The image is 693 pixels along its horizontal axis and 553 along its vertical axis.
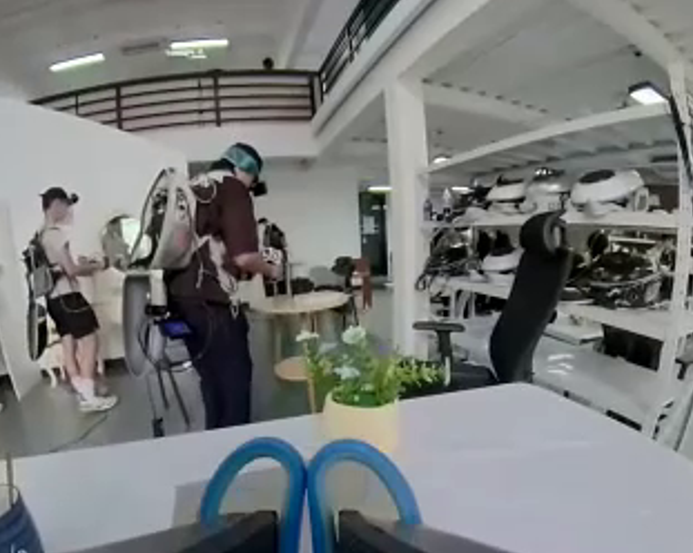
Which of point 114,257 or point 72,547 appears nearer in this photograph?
point 72,547

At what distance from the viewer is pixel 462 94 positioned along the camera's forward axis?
3.42 metres

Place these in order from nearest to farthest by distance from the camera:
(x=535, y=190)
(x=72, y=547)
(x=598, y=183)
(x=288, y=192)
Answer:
(x=72, y=547) < (x=598, y=183) < (x=535, y=190) < (x=288, y=192)

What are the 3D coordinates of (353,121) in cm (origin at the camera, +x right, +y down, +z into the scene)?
(9.0, -169.9, 367.1)

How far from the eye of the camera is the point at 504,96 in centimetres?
352.4

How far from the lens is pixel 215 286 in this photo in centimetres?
134.6

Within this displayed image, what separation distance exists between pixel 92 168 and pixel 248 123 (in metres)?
2.29

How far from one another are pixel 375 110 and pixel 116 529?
3.75 metres

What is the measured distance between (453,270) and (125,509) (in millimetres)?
2547

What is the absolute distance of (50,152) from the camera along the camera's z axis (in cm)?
256.3

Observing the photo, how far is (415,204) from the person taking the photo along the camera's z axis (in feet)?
9.08

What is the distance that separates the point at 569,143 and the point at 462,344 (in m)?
1.47

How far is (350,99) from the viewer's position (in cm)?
356.2

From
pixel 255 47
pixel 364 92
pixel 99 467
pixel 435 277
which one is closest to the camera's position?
pixel 99 467

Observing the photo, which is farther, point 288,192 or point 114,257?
point 288,192

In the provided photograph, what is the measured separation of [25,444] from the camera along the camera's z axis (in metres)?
1.55

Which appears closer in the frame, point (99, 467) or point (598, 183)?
point (99, 467)

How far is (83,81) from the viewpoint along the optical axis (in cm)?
558.8

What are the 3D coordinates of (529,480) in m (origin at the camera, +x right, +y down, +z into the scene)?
(0.250, 0.256, 0.368)

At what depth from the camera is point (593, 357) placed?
72.27 inches

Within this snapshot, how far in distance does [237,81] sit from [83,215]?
287.8 cm

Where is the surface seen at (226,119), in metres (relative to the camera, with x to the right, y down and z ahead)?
(-1.596, -2.220, 4.430)

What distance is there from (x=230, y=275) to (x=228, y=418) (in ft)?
2.19
